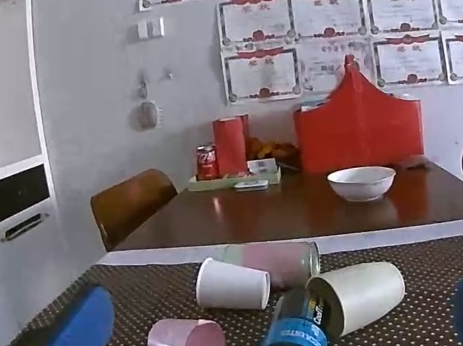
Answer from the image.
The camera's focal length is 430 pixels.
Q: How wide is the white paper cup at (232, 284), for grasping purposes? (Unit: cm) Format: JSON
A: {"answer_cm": 6.2}
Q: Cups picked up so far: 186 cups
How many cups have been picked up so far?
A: So far, 186 cups have been picked up.
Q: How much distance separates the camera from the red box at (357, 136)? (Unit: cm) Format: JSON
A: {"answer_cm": 137.6}
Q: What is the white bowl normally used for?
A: Holding food
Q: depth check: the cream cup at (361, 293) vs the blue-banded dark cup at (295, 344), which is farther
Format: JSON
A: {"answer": "cream cup"}
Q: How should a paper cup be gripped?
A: Gently, to avoid crushing it
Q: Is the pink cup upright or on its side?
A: On its side
